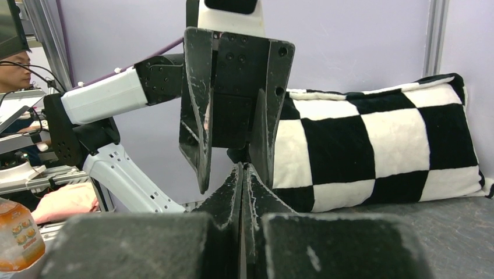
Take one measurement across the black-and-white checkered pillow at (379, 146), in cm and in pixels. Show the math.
True size: about 28.7 cm
Edges: (375, 91), (384, 202)
Size in pixels = sqrt((384 - 375)^2 + (202 - 91)^2) = 111 px
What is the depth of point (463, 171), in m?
0.614
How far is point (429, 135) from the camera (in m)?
0.598
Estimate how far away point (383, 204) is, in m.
0.661
